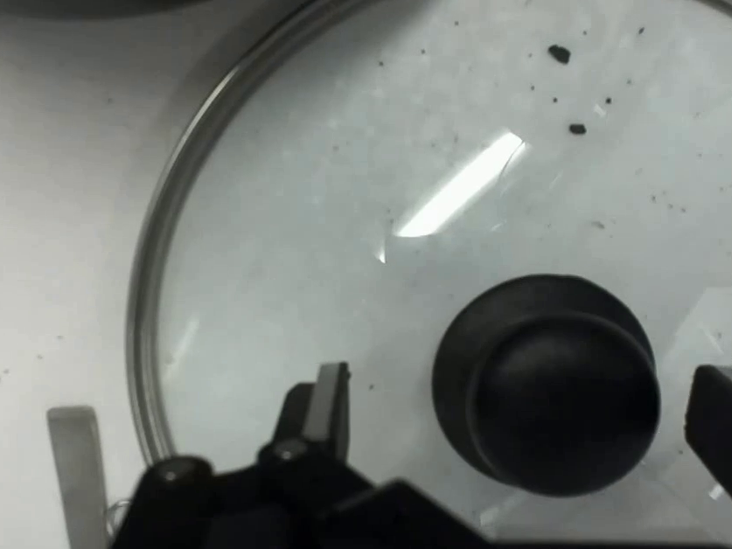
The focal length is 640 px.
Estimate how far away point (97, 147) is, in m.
0.208
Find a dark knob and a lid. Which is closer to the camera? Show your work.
Dark knob: at (545, 365), depth ≈ 16.7 cm
Lid: at (440, 149), depth ≈ 20.5 cm
Depths: 16.7 < 20.5
Closer: dark knob
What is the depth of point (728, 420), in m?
0.145
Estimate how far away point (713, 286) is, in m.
0.208
